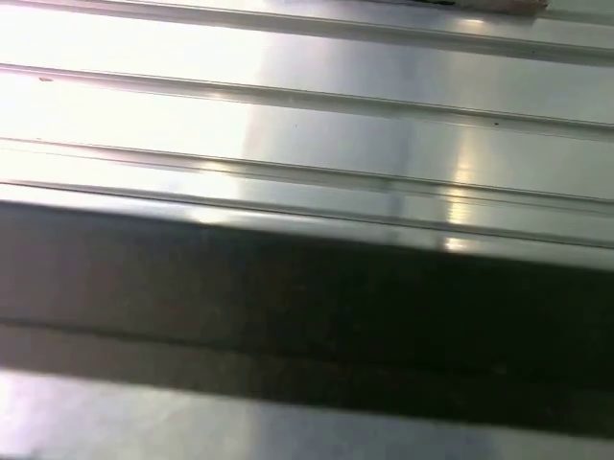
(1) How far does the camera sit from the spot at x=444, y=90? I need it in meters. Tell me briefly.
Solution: Roughly 0.200 m.
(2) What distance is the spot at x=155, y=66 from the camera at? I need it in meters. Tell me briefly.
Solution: Roughly 0.200 m from the viewpoint.
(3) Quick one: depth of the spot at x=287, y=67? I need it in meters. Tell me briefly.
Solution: The depth is 0.201 m.
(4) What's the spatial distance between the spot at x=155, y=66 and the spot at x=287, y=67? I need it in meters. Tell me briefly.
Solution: Somewhere around 0.070 m.
